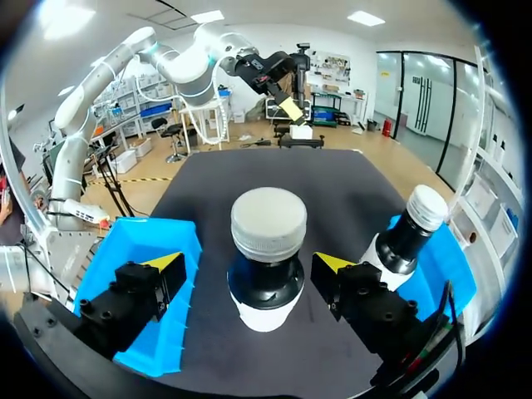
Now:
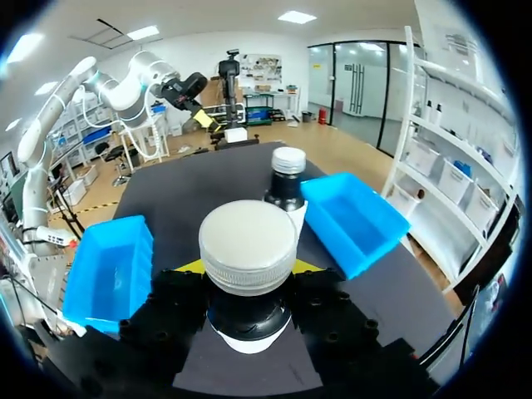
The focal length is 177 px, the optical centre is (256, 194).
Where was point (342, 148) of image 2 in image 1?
[403, 166]
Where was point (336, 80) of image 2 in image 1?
[403, 91]
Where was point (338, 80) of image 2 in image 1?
[406, 92]
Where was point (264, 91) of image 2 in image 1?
[332, 92]
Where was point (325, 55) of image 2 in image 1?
[394, 63]
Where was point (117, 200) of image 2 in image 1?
[168, 178]
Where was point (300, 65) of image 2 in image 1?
[369, 70]
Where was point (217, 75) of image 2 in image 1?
hidden
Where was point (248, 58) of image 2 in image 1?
[317, 55]
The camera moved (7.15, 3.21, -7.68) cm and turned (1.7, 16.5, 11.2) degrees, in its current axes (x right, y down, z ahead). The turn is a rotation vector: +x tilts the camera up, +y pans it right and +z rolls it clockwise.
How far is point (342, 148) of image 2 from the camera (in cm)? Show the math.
Match in image 1: (403, 166)
Lens distortion: too large to triangulate
Depth by eye ≈ 276.8 cm
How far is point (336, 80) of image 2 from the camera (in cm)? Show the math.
Match in image 1: (403, 91)
Lens distortion: too large to triangulate
Depth by eye ≈ 337.3 cm
